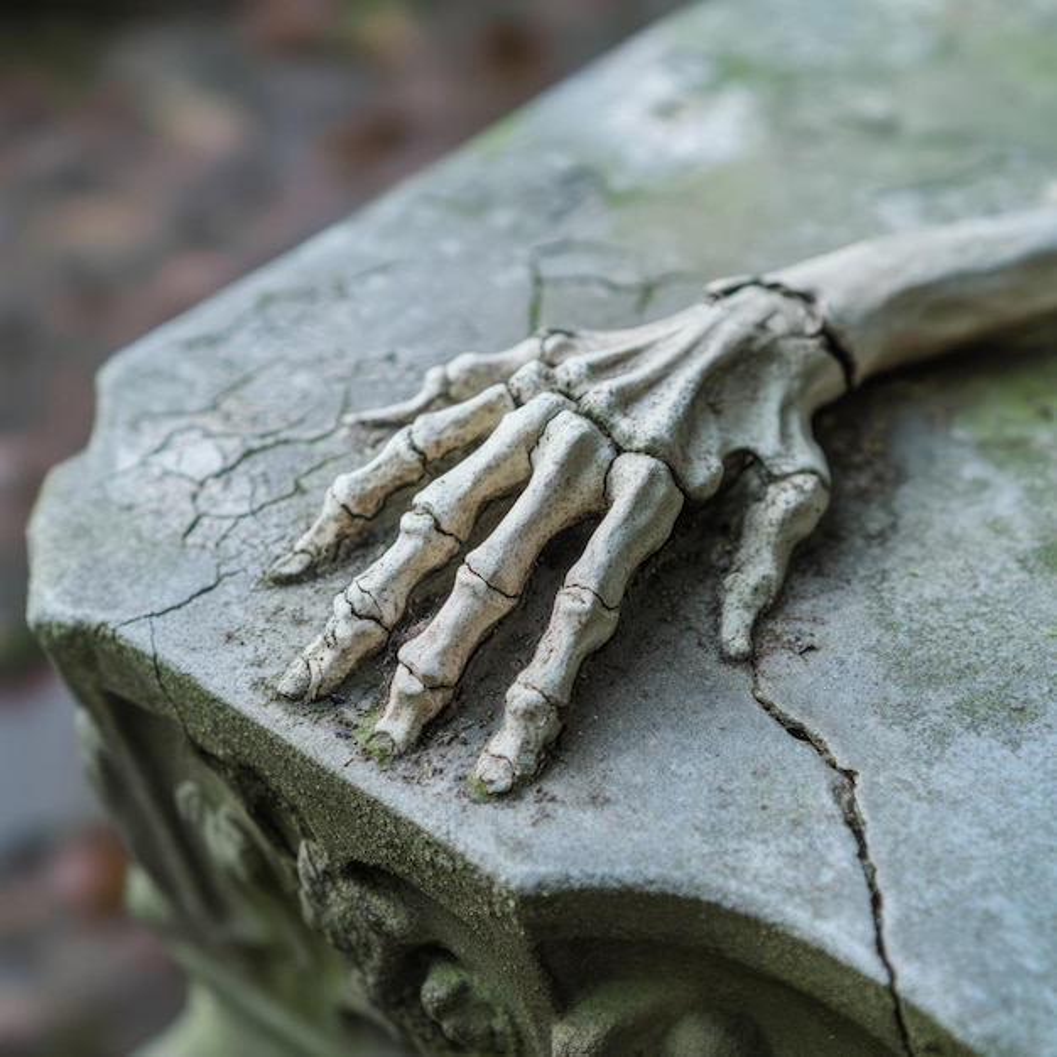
**Question:** The point at x=671, y=726 is how far from the skeletal hand at pixel x=569, y=477? Round it.
**Answer:** I get 7 centimeters.

**Question:** distance the point at x=205, y=637 and the point at x=1027, y=833
Round it.
**Answer:** It comes to 21 centimeters.

**Question:** How much distance separates the camera from the point at x=671, y=726? Round it.
**Answer:** Maybe 45 centimeters.

**Question:** Which object has the greater depth, the point at x=492, y=211 or the skeletal hand?
**Answer:** The point at x=492, y=211 is further away.

**Question:** I'd like the distance from the camera to the point at x=205, y=637. Round it.
**Answer:** I'd estimate 48 centimeters.

**Question:** What's the depth to the point at x=1027, y=833? Round it.
**Answer:** Roughly 42 centimeters from the viewpoint.

